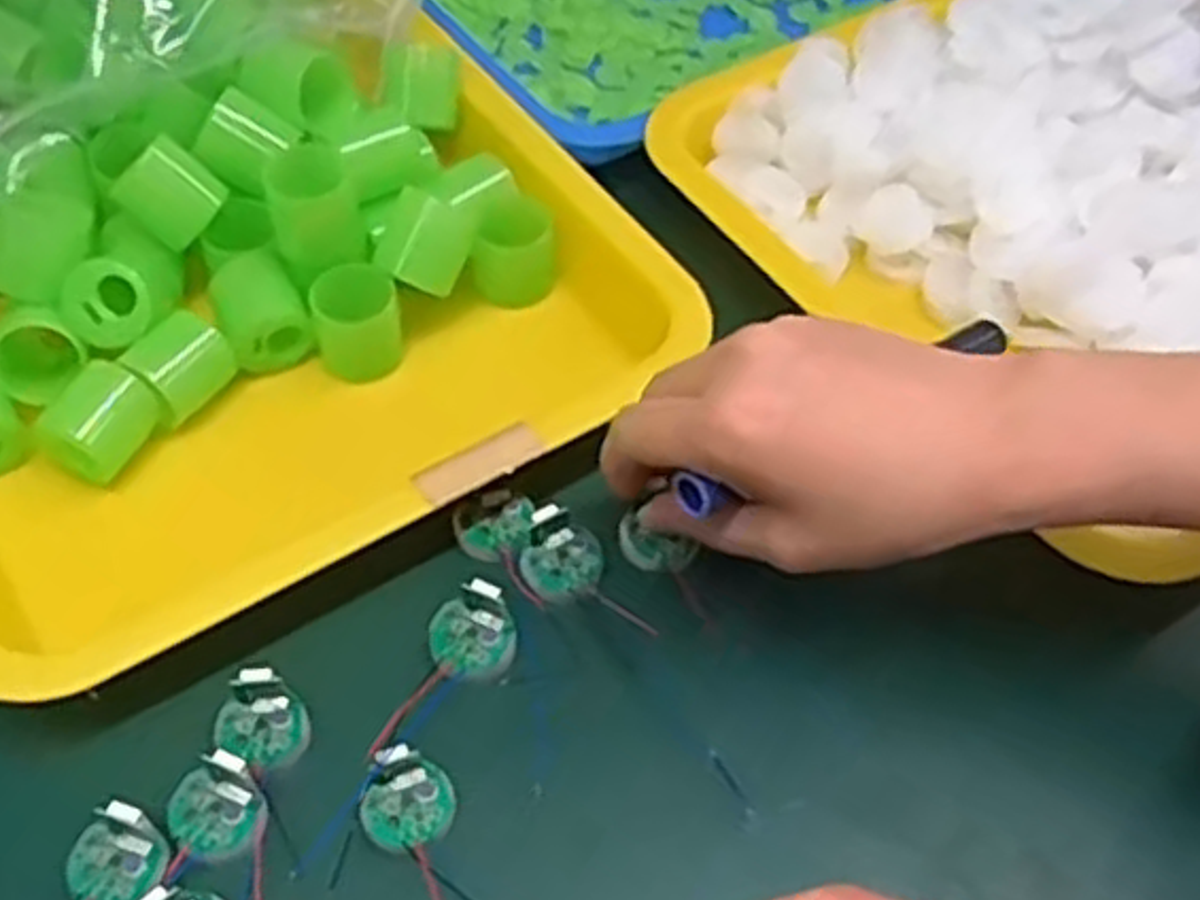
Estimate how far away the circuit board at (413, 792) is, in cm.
33.3
